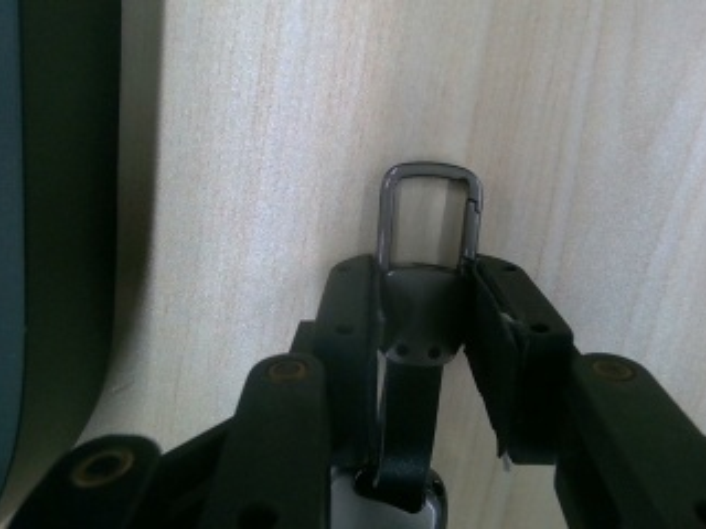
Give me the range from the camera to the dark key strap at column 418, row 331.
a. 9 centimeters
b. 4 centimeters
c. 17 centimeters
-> a.
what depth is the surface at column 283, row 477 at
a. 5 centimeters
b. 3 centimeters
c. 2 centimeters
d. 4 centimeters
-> a.
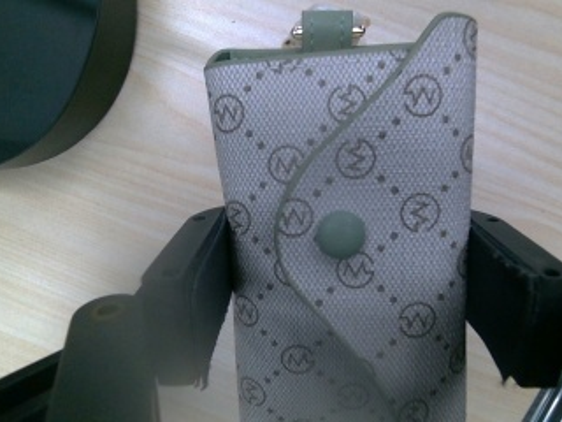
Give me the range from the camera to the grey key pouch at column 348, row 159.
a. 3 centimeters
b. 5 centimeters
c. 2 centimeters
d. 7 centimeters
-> d.
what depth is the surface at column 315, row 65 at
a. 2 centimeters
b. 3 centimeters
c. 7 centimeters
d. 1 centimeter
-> c.
